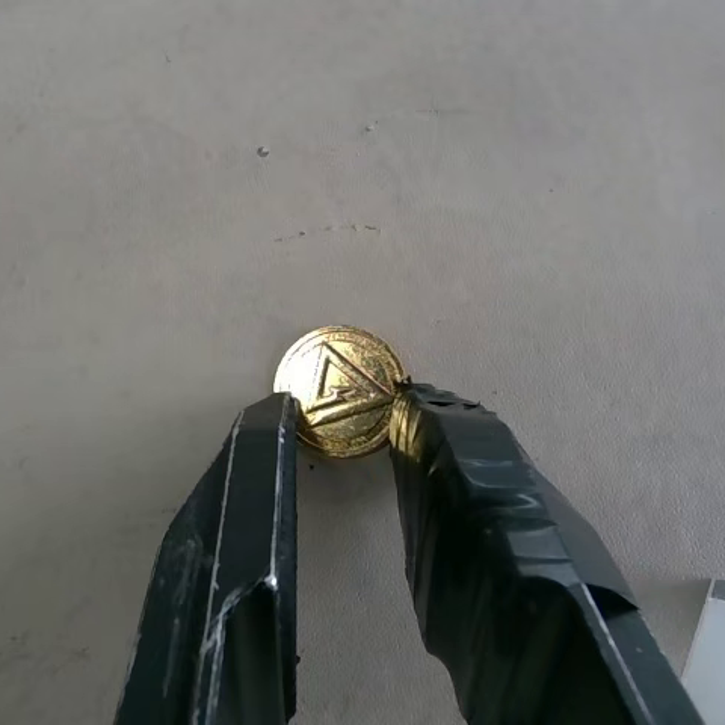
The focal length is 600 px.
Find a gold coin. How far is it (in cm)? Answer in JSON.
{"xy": [337, 385], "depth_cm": 10.5}
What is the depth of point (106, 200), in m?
0.128
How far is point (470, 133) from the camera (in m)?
0.136
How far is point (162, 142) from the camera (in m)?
0.133
